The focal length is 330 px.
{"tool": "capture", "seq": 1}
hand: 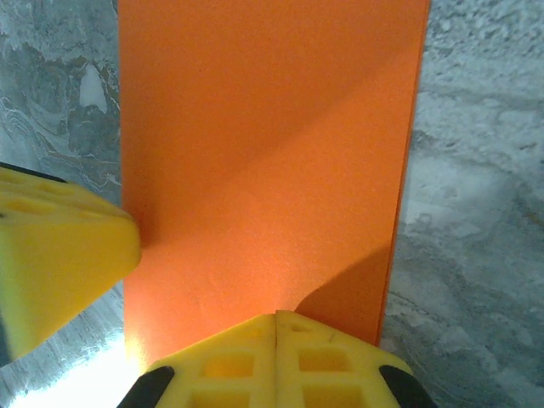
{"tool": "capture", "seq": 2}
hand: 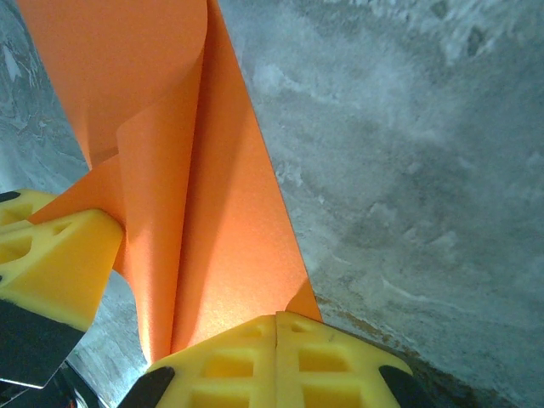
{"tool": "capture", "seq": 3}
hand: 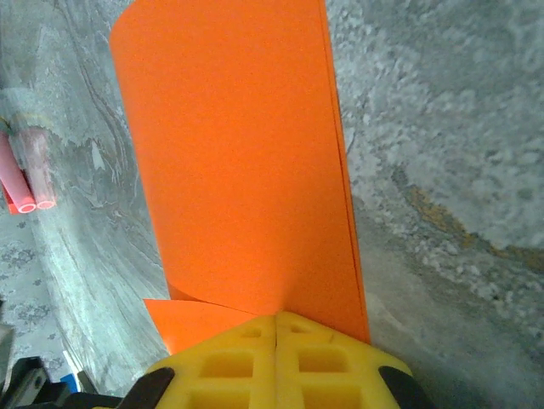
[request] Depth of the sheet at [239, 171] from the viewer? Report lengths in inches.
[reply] 3.7
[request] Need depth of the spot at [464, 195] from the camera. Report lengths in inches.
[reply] 2.1
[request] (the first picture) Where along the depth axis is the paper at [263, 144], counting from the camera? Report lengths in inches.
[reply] 3.5
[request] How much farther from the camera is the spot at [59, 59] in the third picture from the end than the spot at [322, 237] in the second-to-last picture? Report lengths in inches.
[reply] 2.8
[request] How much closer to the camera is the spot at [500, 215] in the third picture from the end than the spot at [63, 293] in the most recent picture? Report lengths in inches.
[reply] 16.3
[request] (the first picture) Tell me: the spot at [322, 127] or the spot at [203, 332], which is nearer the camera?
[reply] spot at [322, 127]
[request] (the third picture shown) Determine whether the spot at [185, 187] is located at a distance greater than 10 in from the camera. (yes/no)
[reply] no
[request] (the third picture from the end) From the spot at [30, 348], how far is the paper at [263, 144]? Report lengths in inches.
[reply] 3.0
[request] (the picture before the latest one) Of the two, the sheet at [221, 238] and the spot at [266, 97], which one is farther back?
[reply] sheet at [221, 238]
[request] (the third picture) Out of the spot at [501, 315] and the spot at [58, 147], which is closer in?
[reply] spot at [501, 315]
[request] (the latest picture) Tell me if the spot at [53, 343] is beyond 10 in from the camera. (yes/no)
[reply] yes
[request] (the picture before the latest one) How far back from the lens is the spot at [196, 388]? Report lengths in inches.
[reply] 2.3
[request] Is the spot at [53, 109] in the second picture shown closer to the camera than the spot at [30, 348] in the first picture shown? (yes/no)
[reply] no
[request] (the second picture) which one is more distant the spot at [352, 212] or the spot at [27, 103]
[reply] spot at [27, 103]
